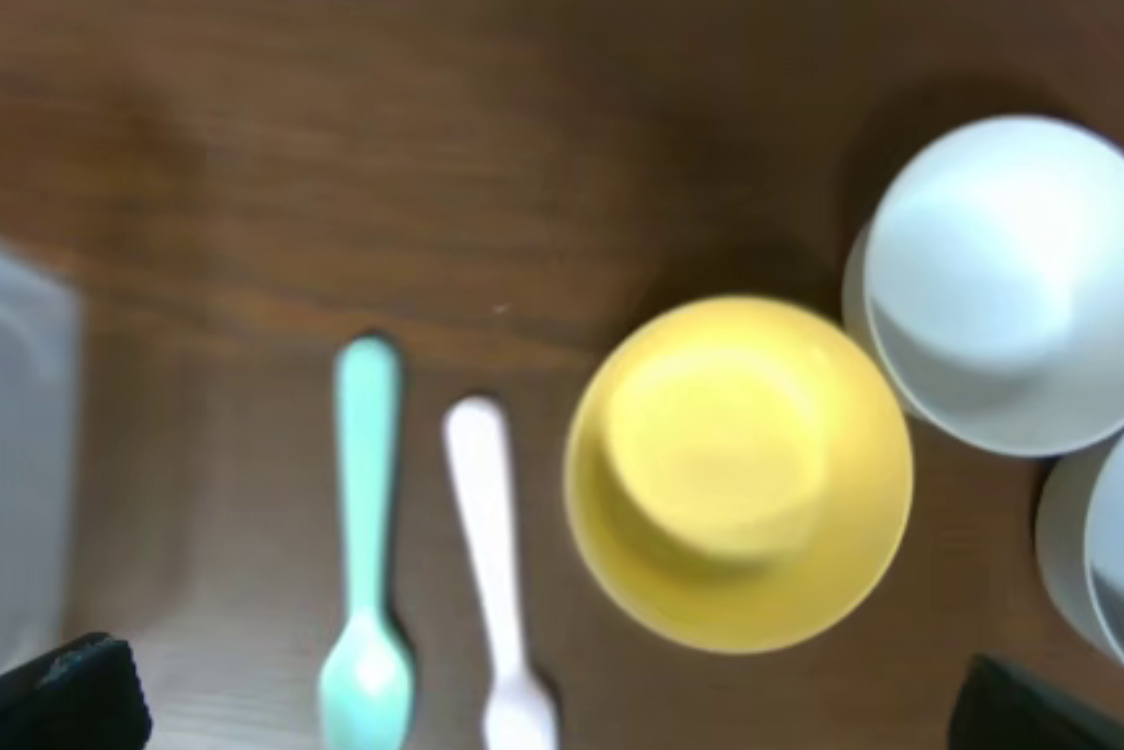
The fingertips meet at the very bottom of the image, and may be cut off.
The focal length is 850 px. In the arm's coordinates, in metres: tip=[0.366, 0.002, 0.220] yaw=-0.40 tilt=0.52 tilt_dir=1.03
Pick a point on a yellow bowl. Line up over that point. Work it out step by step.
Yellow bowl: pixel (735, 448)
Going straight down, the gripper lands at: (488, 548)
Gap right in the image ≈ 0.096 m
Gap up in the image ≈ 0.038 m
Image right, in the arm's axes = (cos(yaw), sin(yaw)) = (cos(-0.40), sin(-0.40)) = (0.921, -0.389)
Image up, in the arm's axes = (-sin(yaw), cos(yaw)) = (0.389, 0.921)
Move = gap right × image right + gap up × image up = 0.096 × (0.921, -0.389) + 0.038 × (0.389, 0.921) = (0.103, -0.002) m
Goal = tip + move = (0.366, 0.002) + (0.103, -0.002) = (0.469, 0.000) m
Length of the move = √(0.103² + (-0.002)²) = 0.103 m
Lined up before the move (within 0.02 m)? 0.103 ≥ 0.02, so no
